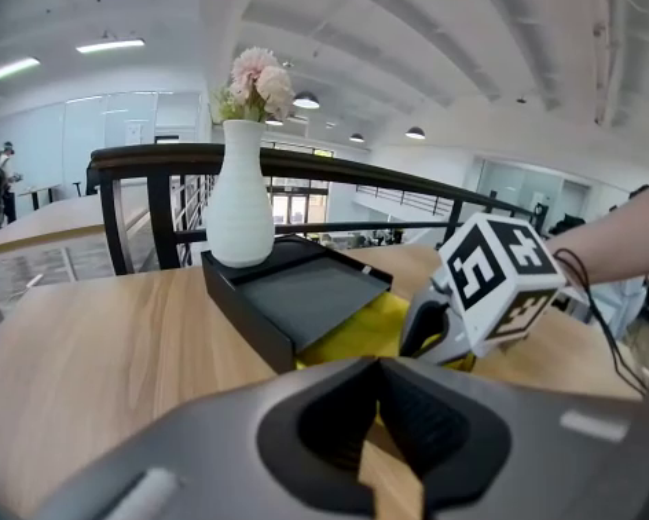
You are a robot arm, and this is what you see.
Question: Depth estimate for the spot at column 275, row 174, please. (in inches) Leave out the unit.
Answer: 23.6

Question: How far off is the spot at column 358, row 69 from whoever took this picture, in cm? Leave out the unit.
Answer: 392.7

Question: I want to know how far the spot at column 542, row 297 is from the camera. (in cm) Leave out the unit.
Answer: 9.6

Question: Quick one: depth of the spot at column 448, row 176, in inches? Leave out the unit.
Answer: 201.1

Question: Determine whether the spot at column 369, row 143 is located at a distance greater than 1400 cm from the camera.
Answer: No.

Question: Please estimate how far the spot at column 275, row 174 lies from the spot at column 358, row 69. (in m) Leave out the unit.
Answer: 5.562

